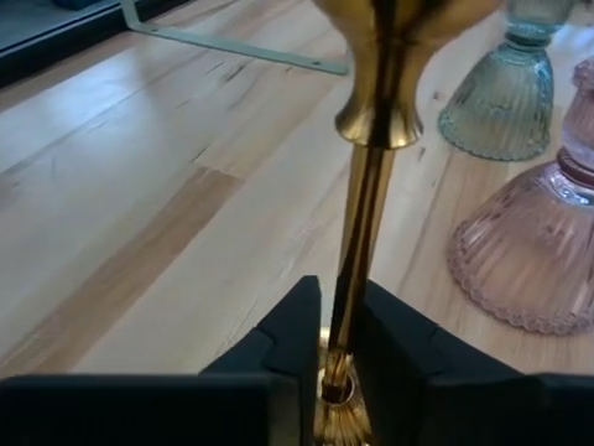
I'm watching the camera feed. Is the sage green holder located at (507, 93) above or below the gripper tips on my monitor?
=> above
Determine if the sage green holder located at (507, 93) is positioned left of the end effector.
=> no
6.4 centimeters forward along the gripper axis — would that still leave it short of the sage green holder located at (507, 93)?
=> yes
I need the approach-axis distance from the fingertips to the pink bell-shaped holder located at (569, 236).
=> 4.5 centimeters
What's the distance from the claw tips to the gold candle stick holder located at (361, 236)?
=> 3.8 centimeters
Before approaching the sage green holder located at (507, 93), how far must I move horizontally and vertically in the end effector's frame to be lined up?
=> right by 11.4 centimeters, then up by 4.9 centimeters
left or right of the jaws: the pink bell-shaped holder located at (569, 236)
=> right
